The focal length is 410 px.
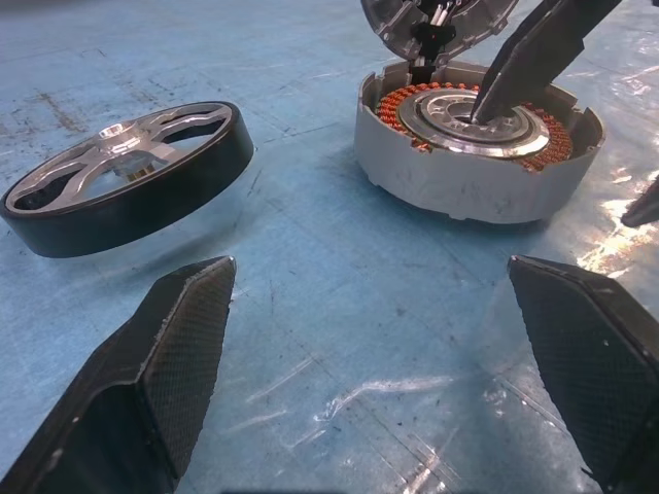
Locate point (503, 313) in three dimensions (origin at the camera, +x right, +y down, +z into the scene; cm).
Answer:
(5.3, 2.0, 12.4)

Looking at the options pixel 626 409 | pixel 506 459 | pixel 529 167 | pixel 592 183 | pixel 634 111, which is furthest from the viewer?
pixel 634 111

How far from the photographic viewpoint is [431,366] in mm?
110

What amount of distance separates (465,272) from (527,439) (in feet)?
0.180

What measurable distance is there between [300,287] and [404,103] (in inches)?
3.58

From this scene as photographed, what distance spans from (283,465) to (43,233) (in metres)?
0.091

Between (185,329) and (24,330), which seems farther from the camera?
(24,330)

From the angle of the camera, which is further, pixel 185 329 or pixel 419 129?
pixel 419 129

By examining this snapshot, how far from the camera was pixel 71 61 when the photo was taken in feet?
0.862

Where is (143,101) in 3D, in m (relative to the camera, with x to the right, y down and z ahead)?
(-0.103, -0.081, 0.223)

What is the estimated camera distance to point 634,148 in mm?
205

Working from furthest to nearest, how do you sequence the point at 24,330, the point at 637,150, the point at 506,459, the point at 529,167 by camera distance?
the point at 637,150, the point at 529,167, the point at 24,330, the point at 506,459

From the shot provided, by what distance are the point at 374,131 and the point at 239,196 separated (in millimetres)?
59

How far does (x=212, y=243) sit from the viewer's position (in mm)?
143

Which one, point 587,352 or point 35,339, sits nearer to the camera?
point 587,352

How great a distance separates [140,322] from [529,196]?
0.122 metres

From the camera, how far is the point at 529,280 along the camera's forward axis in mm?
90

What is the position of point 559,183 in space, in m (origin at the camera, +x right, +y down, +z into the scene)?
(0.076, -0.021, 0.134)

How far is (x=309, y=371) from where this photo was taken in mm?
108

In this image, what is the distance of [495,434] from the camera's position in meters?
0.098

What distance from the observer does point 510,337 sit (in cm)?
11.8

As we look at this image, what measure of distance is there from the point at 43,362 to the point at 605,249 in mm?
185

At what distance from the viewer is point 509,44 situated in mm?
148
